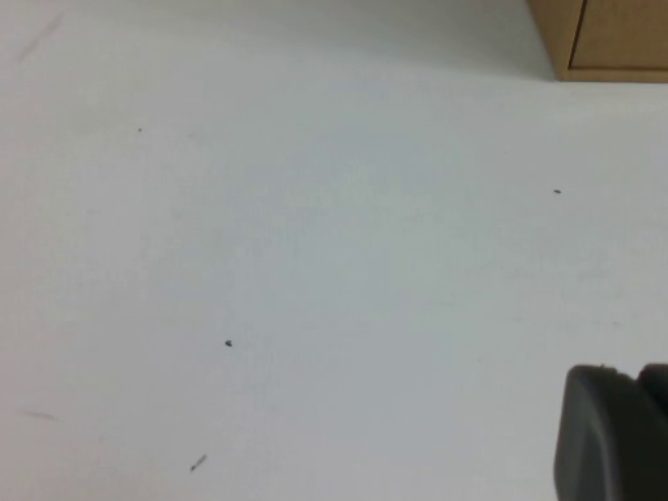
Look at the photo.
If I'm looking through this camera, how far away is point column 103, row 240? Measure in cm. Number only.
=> 33.3
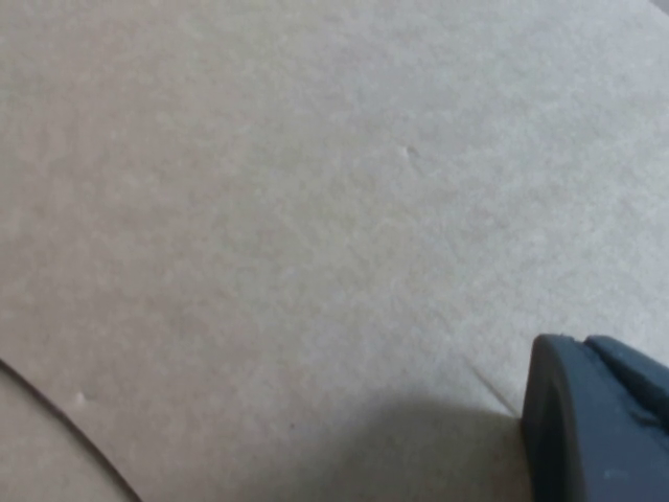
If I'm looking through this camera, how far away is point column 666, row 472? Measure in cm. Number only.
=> 7.3
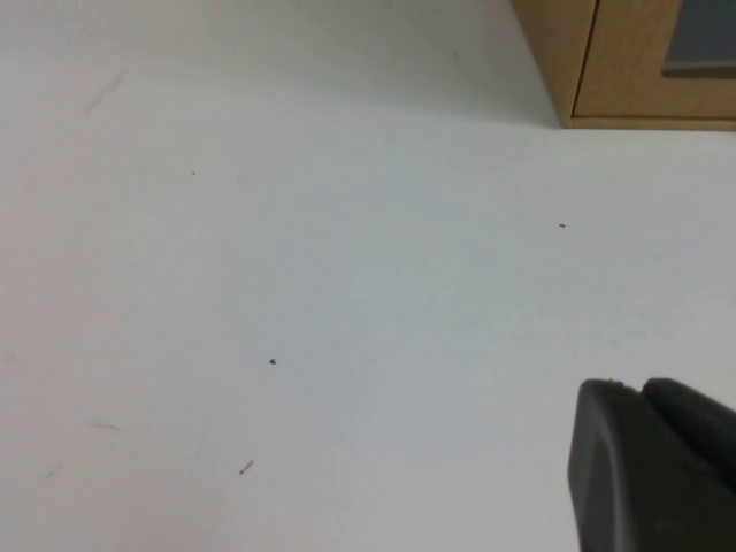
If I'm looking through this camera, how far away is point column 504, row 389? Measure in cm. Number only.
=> 27.4
